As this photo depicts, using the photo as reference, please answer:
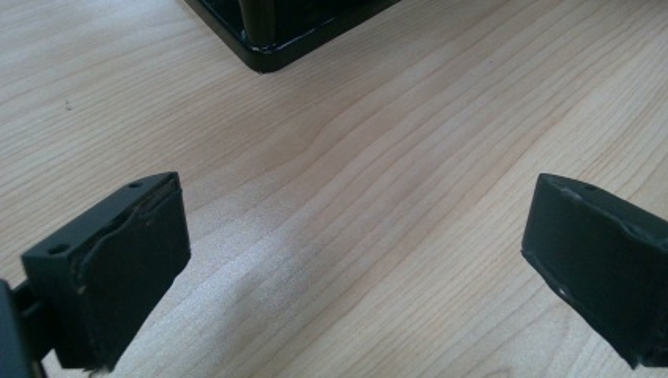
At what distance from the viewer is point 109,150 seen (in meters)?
0.15

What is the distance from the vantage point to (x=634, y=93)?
0.19 meters

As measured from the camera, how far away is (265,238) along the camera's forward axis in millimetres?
143

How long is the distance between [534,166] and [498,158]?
0.061ft

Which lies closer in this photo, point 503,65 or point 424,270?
point 424,270

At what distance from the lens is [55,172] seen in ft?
0.48

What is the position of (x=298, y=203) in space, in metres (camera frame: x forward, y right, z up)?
(0.150, -0.016, -0.006)

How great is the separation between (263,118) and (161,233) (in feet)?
0.33

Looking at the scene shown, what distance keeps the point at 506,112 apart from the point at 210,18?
16.5 centimetres

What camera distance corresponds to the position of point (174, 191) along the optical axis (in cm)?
8.4

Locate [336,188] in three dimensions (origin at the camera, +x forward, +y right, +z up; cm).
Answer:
(15.4, 0.1, 0.0)

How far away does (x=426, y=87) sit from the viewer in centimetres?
18.3

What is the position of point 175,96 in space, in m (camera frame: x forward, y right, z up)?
(0.168, -0.078, 0.046)

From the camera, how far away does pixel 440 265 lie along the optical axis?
0.14 metres

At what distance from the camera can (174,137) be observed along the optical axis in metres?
0.16

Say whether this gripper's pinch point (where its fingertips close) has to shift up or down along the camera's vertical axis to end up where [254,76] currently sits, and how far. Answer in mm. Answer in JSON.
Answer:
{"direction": "up", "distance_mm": 54}

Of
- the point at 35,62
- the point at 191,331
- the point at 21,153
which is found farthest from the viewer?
the point at 35,62

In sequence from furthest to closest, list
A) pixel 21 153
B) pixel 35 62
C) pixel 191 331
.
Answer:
pixel 35 62, pixel 21 153, pixel 191 331

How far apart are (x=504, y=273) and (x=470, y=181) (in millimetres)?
43

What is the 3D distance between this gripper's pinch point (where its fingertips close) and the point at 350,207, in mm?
46

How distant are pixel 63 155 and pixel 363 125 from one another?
0.14m

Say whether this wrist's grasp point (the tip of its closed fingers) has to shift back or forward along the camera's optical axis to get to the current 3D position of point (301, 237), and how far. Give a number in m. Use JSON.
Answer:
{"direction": "forward", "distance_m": 0.037}

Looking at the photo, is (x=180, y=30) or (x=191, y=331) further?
(x=180, y=30)

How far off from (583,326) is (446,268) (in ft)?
0.19

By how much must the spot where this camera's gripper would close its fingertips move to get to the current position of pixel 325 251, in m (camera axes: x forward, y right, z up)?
(0.035, -0.008, -0.030)

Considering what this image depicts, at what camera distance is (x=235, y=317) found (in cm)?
12.9

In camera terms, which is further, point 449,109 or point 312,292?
point 449,109
